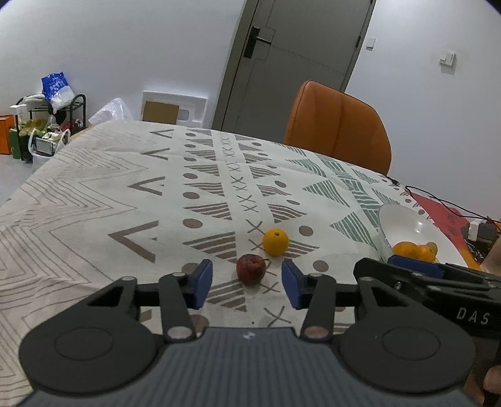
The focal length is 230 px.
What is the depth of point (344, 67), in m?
1.427
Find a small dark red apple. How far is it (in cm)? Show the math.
Pixel: (250, 268)
Endpoints: (242, 283), (257, 254)
Apparent size = sqrt((257 - 242)^2 + (283 - 254)^2) = 33 px
Physical size ≈ 2.7 cm
Distance = focal length * physical size / apparent size = 230 * 2.7 / 33 = 18.8 cm
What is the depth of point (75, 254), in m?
0.151
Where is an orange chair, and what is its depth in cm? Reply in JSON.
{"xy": [338, 125], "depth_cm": 75.7}
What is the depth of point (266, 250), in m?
0.220
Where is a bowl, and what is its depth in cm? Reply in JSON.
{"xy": [404, 219], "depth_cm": 31.5}
